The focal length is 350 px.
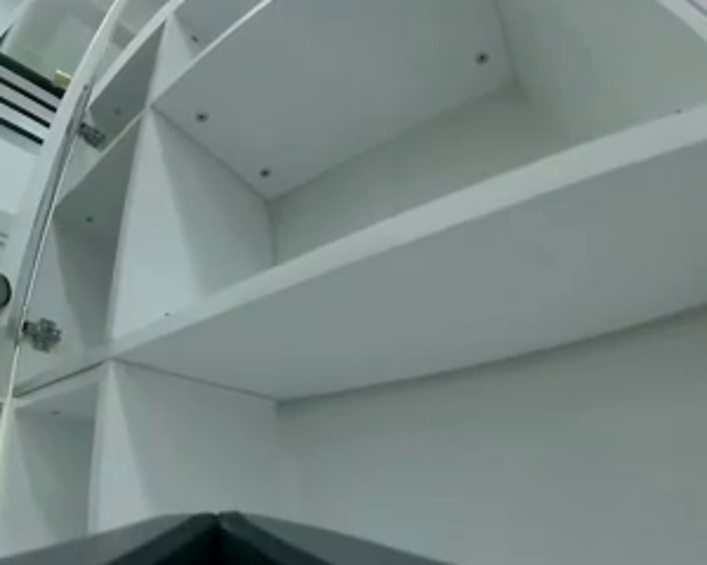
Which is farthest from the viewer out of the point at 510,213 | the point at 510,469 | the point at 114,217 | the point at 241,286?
the point at 114,217

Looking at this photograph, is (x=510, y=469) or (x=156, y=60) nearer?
(x=510, y=469)

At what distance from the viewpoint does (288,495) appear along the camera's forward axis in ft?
1.187

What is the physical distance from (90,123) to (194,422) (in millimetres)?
686

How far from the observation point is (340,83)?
417 millimetres

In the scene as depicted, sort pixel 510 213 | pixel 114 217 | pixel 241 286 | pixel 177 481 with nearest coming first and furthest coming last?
pixel 510 213 → pixel 241 286 → pixel 177 481 → pixel 114 217

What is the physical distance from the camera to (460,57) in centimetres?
41.4

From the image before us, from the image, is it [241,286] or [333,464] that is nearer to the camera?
[241,286]

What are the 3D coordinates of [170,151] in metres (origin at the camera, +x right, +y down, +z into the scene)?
(-0.201, -0.163, 0.374)

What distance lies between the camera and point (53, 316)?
0.395m

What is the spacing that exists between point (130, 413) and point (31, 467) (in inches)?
10.77

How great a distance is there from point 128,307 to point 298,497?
0.943ft

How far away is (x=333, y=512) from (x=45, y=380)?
35.2 centimetres

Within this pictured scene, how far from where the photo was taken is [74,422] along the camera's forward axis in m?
0.359

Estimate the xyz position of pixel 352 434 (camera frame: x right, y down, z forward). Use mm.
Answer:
(6, 164, 377)

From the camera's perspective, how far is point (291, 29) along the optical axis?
0.345 metres

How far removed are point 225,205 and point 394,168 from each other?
22.5cm

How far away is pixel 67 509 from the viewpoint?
304mm

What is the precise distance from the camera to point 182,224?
1.151 feet

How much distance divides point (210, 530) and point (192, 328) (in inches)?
5.49

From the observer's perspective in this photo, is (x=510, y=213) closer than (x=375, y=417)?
Yes

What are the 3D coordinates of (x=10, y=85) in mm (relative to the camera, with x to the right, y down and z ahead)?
(-2077, -1471, 1518)

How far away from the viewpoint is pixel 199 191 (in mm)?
398
